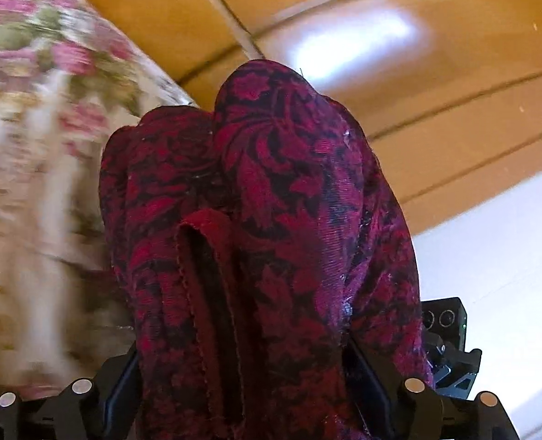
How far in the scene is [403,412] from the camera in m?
0.065

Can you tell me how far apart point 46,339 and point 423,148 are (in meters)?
0.946

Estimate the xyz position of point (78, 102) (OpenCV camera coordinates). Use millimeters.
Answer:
(-158, -107, 184)

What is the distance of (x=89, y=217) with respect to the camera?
0.504ft

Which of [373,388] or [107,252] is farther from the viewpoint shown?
[107,252]

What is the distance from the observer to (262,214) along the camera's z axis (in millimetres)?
99

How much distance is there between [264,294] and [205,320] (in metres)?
0.023

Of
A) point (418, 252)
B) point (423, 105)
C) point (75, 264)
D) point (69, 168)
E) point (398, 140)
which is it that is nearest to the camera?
point (75, 264)

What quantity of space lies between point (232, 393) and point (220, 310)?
0.099 ft

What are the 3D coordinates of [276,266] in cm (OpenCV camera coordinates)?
(0.2, 1.5, 9.3)

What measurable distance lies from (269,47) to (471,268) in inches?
49.65

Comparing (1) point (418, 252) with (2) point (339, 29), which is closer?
(2) point (339, 29)

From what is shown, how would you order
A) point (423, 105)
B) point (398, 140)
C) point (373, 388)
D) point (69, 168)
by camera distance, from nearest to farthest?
point (373, 388)
point (69, 168)
point (423, 105)
point (398, 140)

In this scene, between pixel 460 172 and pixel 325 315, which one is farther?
pixel 460 172

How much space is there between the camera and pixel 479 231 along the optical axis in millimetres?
1132

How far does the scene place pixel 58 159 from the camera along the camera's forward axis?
0.483ft

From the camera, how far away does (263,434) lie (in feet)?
0.251

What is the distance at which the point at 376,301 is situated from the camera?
124mm

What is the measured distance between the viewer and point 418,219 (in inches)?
45.12

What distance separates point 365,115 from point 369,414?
2.250ft

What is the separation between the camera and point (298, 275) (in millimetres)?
92

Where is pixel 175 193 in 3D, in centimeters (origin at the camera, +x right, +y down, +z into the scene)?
(-4.0, -1.2, 11.4)
